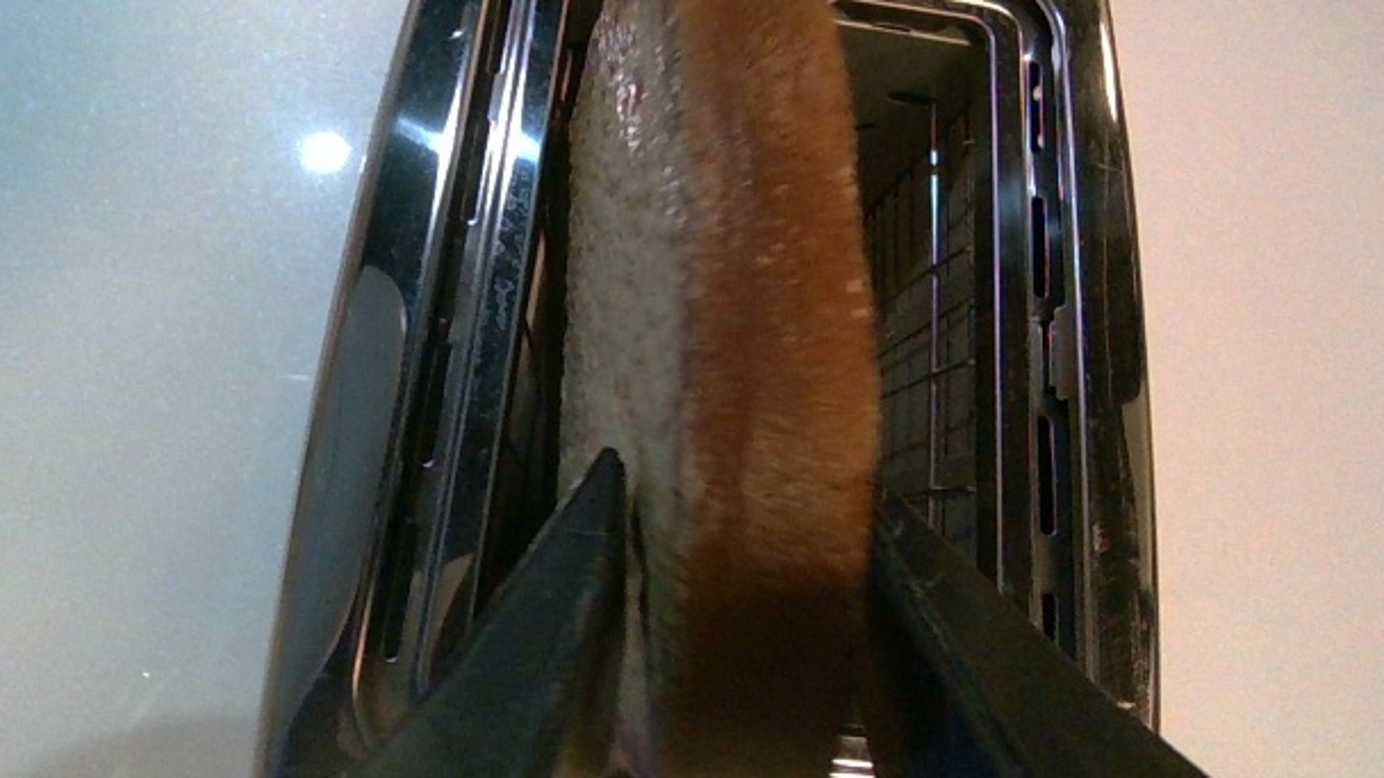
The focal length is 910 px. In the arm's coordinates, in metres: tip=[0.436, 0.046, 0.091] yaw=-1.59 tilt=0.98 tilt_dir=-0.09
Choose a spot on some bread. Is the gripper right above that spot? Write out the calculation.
Bread: pixel (725, 249)
Going straight down, the gripper lands at: (726, 483)
Offset right in the image ≈ -0.005 m
Offset up in the image ≈ 0.015 m
Image right, in the arm's axes = (cos(yaw), sin(yaw)) = (cos(-1.59), sin(-1.59)) = (-0.019, -1.000)
Image up, in the arm's axes = (-sin(yaw), cos(yaw)) = (1.000, -0.019)
Move = offset right × image right + offset up × image up = -0.005 × (-0.019, -1.000) + 0.015 × (1.000, -0.019) = (0.015, 0.005) m
Goal = tip + move = (0.436, 0.046) + (0.015, 0.005) = (0.451, 0.051) m
Distance to move = √(0.015² + 0.005²) = 0.016 m
Lined up (within 0.02 m)? 0.016 < 0.02, so yes
